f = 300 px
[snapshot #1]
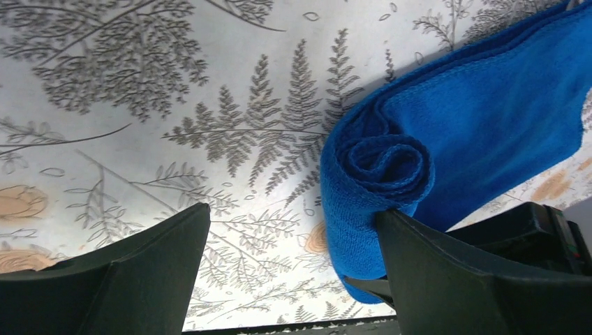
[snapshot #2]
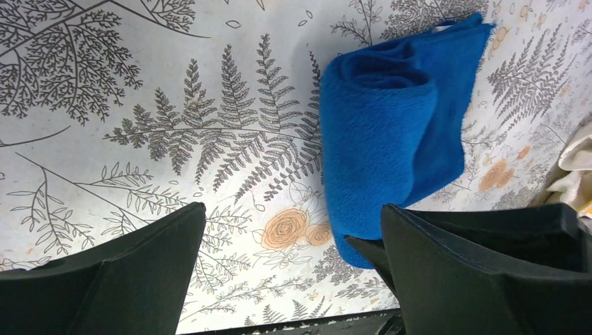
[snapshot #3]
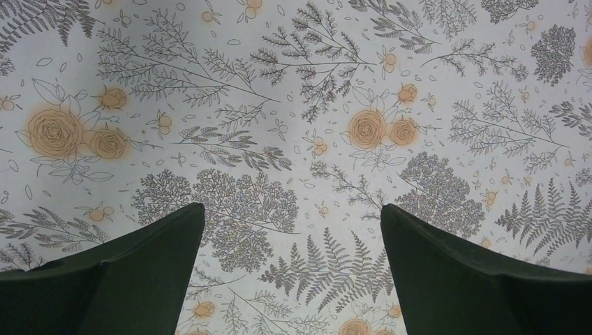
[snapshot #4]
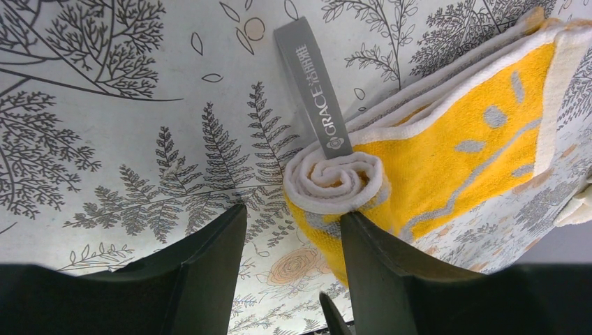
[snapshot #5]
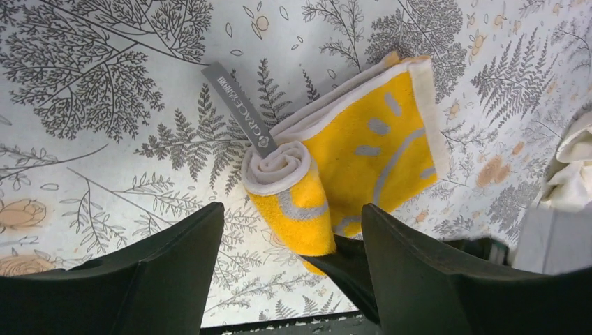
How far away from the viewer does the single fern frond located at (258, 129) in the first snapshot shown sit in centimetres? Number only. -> 14
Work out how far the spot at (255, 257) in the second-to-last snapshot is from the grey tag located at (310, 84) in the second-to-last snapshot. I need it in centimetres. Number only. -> 11
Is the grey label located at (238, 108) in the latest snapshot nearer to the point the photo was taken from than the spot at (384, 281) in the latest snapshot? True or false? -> false
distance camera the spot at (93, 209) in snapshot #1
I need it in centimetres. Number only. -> 13
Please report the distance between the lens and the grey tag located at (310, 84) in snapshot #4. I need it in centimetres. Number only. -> 12
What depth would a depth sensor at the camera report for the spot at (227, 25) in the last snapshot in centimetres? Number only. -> 16
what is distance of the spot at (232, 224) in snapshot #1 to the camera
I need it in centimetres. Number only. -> 17
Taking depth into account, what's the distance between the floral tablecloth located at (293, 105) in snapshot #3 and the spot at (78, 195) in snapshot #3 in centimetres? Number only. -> 21
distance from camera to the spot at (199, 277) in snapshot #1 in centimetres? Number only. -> 19
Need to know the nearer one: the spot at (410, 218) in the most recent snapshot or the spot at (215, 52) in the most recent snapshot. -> spot at (215, 52) in the most recent snapshot
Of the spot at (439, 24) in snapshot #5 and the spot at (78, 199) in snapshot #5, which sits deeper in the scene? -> spot at (439, 24) in snapshot #5
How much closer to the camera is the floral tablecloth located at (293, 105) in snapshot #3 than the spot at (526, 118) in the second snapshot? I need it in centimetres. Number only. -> 5
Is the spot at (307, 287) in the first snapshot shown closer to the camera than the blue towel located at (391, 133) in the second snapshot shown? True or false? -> false
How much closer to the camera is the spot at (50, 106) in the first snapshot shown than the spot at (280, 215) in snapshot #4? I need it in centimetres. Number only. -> 6
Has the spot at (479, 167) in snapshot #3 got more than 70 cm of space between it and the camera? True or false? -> false
